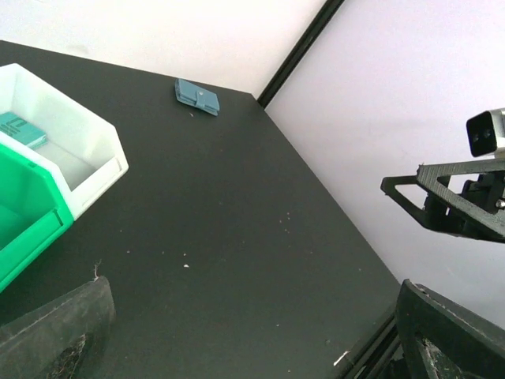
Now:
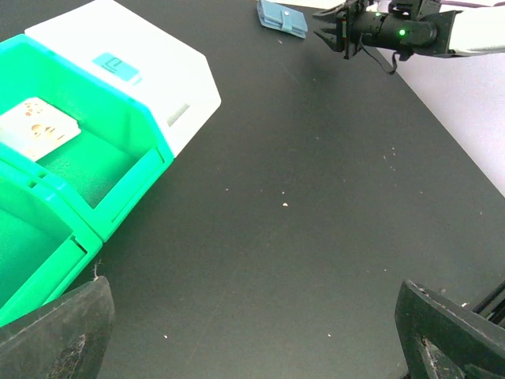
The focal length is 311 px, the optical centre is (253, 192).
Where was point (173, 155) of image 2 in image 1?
[73, 218]
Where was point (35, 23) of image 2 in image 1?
out of view
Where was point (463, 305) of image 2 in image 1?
[345, 353]
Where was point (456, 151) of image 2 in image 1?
[340, 216]
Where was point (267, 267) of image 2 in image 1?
[164, 328]
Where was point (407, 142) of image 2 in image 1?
[300, 208]
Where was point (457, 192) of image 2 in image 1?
[340, 251]
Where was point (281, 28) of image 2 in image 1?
[195, 104]
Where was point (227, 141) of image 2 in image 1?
[132, 205]
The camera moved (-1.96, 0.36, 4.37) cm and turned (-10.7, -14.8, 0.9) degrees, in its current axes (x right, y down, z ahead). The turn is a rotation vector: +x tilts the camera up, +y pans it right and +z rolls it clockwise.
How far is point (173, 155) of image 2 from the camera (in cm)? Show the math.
Same point in image 1: (73, 218)
Lens distortion: small
With the camera's turn undone = (73, 218) rotated by (10.7, 14.8, -0.9) degrees = (168, 162)
Shift in y = 162 - 155 = 7 px, too small to triangulate
Depth ≈ 33.6 cm
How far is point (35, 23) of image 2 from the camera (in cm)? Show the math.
Same point in image 1: out of view, so can't triangulate
Depth ≈ 41.0 cm
